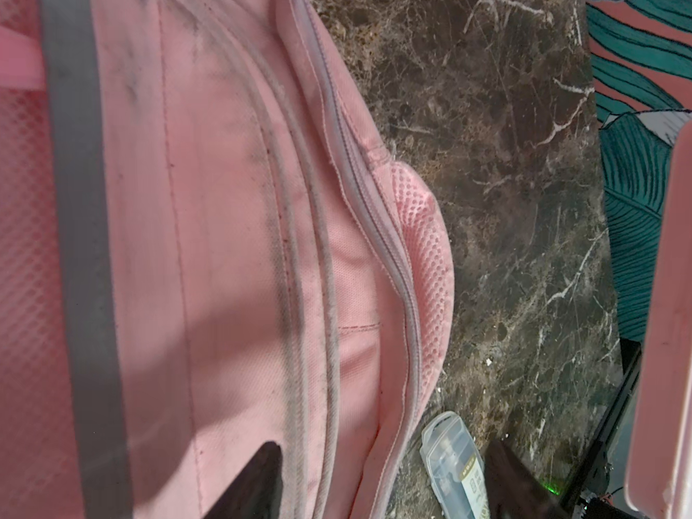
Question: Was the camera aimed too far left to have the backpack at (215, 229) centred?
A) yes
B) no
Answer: B) no

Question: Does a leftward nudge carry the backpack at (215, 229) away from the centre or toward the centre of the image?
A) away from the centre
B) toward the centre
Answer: A) away from the centre

